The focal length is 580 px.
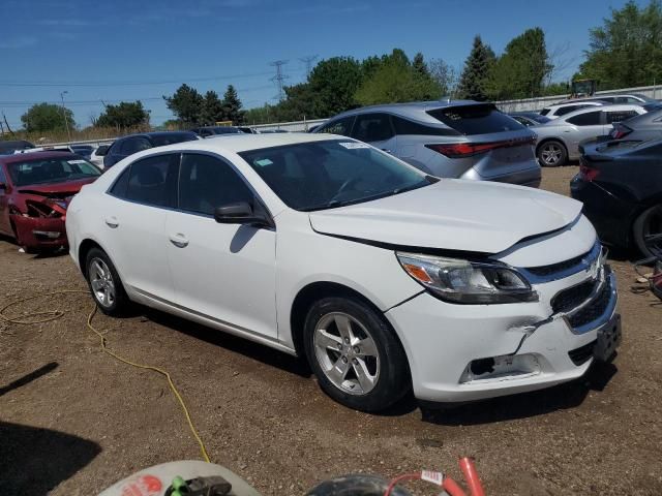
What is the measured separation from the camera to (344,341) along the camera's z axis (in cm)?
336

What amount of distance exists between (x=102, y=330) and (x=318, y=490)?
4171 mm

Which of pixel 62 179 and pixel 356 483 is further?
pixel 62 179

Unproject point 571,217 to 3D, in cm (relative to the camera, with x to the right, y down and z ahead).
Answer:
(143, -18, 345)

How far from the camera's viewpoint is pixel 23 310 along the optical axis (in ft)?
20.0

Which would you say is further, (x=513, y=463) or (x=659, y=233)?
(x=659, y=233)

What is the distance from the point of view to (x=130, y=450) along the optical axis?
3.29 metres

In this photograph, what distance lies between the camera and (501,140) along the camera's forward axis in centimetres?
707

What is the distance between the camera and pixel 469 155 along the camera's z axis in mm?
6934

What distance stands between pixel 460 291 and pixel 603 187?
3.48 meters

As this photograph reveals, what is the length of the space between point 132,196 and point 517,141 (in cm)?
472

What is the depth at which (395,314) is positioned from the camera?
3.03 metres

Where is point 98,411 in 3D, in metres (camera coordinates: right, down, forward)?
(-1.51, 1.07, 3.77)

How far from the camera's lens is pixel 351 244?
3242mm

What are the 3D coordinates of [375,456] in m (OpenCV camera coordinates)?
(0.24, 1.09, 3.03)

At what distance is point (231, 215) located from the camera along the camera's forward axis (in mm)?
3645

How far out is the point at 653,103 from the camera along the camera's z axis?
671 inches

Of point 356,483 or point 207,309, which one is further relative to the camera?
point 207,309

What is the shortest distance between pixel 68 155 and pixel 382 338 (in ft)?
28.7

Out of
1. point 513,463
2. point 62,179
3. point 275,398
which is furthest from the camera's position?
point 62,179

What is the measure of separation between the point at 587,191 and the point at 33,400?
525cm

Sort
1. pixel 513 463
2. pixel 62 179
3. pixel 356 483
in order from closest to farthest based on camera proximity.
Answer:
pixel 356 483, pixel 513 463, pixel 62 179

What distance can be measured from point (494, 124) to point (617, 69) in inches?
2139
